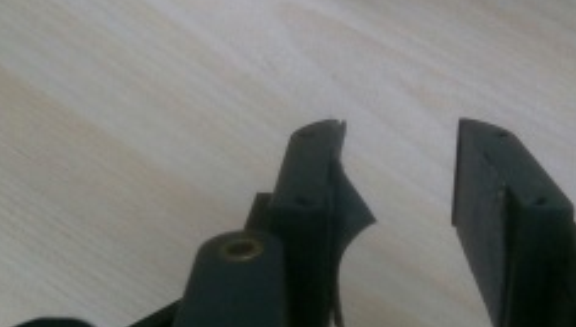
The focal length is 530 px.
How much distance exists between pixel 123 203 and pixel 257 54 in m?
0.06

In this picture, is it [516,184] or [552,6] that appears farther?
[552,6]

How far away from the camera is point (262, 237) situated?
7.4 centimetres

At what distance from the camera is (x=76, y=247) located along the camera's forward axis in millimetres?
172

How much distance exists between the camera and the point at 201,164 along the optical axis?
170mm

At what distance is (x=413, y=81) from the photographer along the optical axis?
165 millimetres

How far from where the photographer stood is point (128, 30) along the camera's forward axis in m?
0.18

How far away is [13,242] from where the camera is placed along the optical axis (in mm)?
175

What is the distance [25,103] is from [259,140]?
7.7 centimetres

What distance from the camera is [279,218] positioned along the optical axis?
7.6cm

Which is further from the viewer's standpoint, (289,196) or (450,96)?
(450,96)

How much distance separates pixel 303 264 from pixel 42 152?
0.13 meters

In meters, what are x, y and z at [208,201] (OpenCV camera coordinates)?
(-0.024, 0.011, 0.169)

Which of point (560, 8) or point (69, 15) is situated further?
point (69, 15)

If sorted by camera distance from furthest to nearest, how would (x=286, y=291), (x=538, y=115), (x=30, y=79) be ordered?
(x=30, y=79) → (x=538, y=115) → (x=286, y=291)

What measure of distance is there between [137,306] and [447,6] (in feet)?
0.44

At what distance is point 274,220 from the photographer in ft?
0.25

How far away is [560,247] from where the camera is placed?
0.229 feet

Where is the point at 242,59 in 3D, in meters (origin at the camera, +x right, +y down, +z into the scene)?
(-0.014, -0.034, 0.172)

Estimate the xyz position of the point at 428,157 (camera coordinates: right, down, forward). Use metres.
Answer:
(0.044, -0.002, 0.161)

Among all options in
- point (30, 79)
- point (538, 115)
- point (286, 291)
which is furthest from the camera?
point (30, 79)

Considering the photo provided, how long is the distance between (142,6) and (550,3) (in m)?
0.14

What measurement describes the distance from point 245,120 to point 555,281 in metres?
0.12
